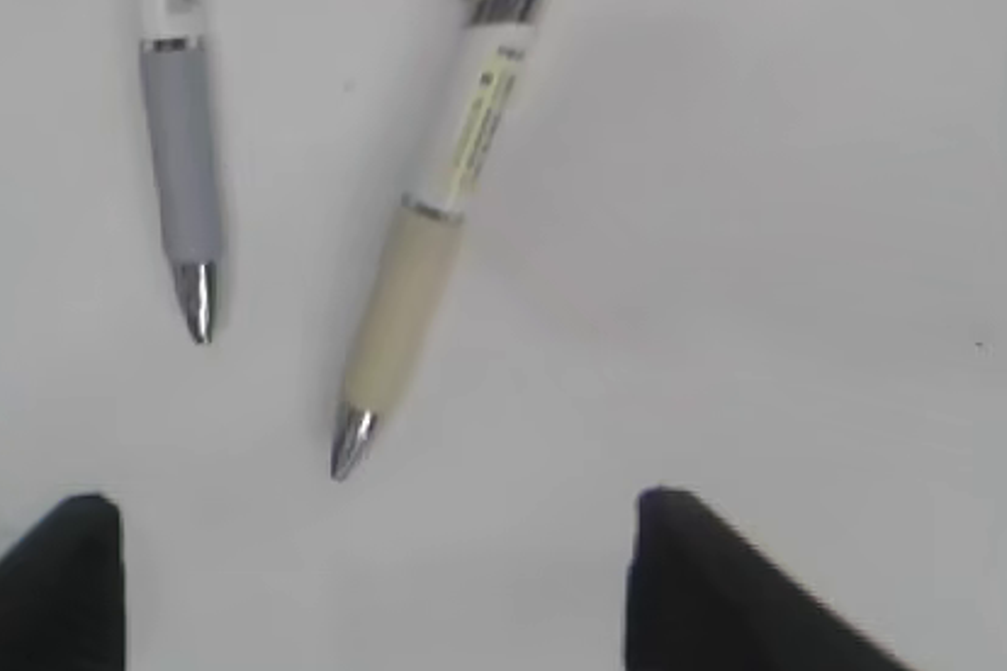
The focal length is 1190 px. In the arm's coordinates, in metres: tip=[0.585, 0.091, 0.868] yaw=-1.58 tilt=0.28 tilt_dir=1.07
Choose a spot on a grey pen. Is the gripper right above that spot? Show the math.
Grey pen: pixel (169, 86)
Spot straight below the gripper: (507, 313)
Error right in the image ≈ -0.061 m
Error up in the image ≈ 0.040 m
Image right, in the arm's axes = (cos(yaw), sin(yaw)) = (cos(-1.58), sin(-1.58)) = (-0.009, -1.000)
Image up, in the arm's axes = (-sin(yaw), cos(yaw)) = (1.000, -0.009)
Move = error right * image right + error up * image up = -0.061 * (-0.009, -1.000) + 0.040 * (1.000, -0.009) = (0.041, 0.061) m
New position = tip + move = (0.585, 0.091) + (0.041, 0.061) = (0.626, 0.152) m
Distance to move = sqrt(0.041^2 + 0.061^2) = 0.073 m
Lined up (within 0.02 m)? 0.073 >= 0.02, so no
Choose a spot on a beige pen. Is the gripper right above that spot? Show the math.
Beige pen: pixel (460, 134)
Spot straight below the gripper: (507, 313)
Error right in the image ≈ -0.009 m
Error up in the image ≈ 0.033 m
Image right, in the arm's axes = (cos(yaw), sin(yaw)) = (cos(-1.58), sin(-1.58)) = (-0.009, -1.000)
Image up, in the arm's axes = (-sin(yaw), cos(yaw)) = (1.000, -0.009)
Move = error right * image right + error up * image up = -0.009 * (-0.009, -1.000) + 0.033 * (1.000, -0.009) = (0.033, 0.009) m
New position = tip + move = (0.585, 0.091) + (0.033, 0.009) = (0.618, 0.100) m
Distance to move = sqrt(0.033^2 + 0.009^2) = 0.034 m
Lined up (within 0.02 m)? 0.034 >= 0.02, so no
